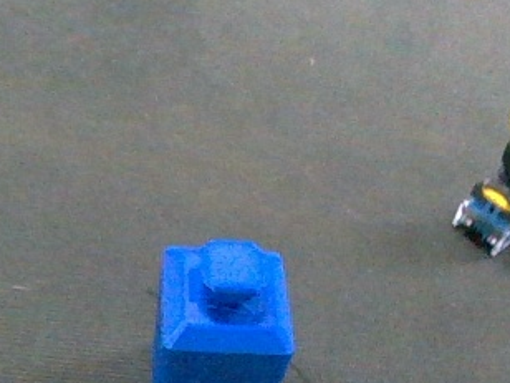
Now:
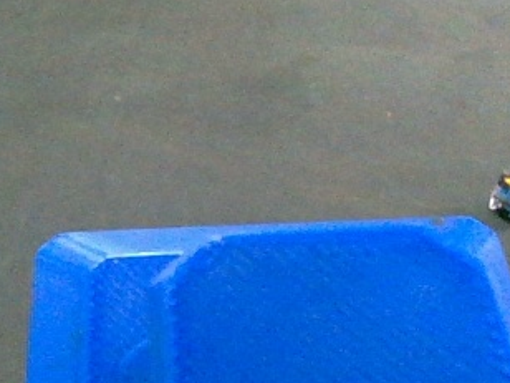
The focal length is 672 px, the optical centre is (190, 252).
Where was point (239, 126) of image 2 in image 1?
[97, 79]
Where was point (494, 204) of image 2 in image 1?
[460, 220]
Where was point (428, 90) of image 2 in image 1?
[359, 23]
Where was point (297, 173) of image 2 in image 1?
[179, 162]
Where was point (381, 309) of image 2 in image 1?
out of view
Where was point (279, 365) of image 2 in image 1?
out of view
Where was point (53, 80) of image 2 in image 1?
out of view
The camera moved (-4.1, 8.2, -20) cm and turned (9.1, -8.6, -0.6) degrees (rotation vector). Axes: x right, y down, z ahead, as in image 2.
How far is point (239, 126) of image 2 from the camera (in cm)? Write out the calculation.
Same point in image 1: (97, 79)
Lens distortion: small
With the camera's turn undone = (97, 79) rotated by (-9.1, 8.6, 0.6) degrees = (201, 190)
Disparity in y = 190 - 126 = 64 px
Pixels from centre = 190 - 252 = -62 px
Depth = (focal length * move down - pixels from centre * move ahead) / disparity = (672 * 8.2 - (-62) * (-20)) / 64 = (5510.4 - 1240) / 64 = 4270.4 / 64 = 66.7 cm
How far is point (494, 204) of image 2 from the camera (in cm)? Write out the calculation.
Same point in image 1: (460, 220)
Lens distortion: small
With the camera's turn undone = (460, 220) rotated by (-9.1, 8.6, 0.6) degrees = (588, 333)
Disparity in y = 333 - 204 = 129 px
Pixels from centre = 333 - 252 = 81 px
Depth = (focal length * move down - pixels from centre * move ahead) / disparity = (672 * 8.2 - 81 * (-20)) / 129 = (5510.4 - (-1620)) / 129 = 7130.4 / 129 = 55.3 cm
